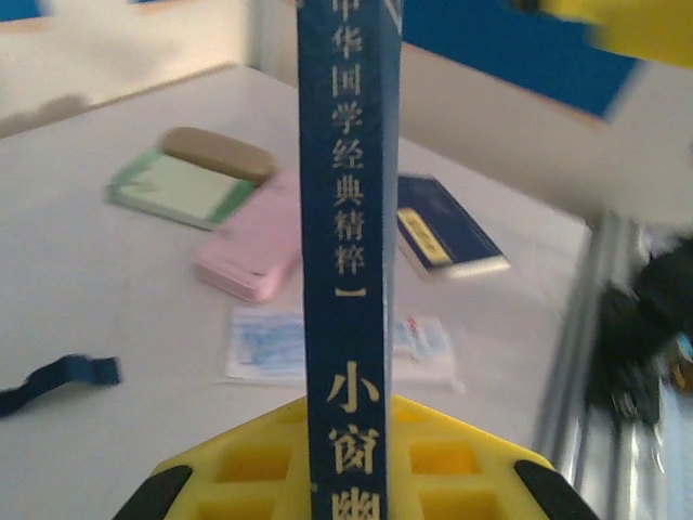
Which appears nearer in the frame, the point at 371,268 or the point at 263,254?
the point at 371,268

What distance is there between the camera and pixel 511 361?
17.26 inches

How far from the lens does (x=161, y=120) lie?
2.101 feet

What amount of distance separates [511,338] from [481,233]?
16.8cm

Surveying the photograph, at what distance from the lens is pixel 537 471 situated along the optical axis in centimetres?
6.1

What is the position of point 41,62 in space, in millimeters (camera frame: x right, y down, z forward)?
(-396, -255, 546)

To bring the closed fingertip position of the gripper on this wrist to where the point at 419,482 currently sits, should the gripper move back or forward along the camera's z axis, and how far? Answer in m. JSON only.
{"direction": "back", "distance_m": 0.034}

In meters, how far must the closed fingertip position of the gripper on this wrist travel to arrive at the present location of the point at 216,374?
0.303

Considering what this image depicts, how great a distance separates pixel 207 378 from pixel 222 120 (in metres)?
0.455

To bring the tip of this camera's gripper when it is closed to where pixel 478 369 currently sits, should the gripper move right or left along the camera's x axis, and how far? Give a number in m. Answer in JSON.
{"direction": "right", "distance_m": 0.129}

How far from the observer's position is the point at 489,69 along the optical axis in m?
0.689

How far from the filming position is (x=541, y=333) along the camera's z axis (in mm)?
475

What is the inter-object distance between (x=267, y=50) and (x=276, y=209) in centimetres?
53.3

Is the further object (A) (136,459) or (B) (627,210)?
(B) (627,210)

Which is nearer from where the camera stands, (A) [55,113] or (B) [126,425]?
(B) [126,425]

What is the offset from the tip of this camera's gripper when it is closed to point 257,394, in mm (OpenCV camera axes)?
(-78, 80, 267)

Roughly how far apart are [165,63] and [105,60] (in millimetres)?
111

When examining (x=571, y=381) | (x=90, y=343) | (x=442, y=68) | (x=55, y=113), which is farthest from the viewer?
(x=442, y=68)

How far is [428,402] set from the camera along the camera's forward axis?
0.386 metres

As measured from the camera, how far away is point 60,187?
1.624ft

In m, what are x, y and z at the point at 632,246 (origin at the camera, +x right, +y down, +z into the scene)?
(0.435, -0.020, 0.642)

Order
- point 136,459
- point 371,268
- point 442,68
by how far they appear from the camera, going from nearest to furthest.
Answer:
point 371,268, point 136,459, point 442,68

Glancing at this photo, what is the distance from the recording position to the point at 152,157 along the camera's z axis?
53.9 centimetres

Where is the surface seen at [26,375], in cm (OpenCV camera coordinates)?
(-25.6, 9.2, 33.6)

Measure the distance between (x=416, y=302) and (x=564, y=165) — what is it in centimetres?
42.7

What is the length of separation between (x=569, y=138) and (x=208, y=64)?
65.1 centimetres

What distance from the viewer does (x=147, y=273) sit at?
1.412ft
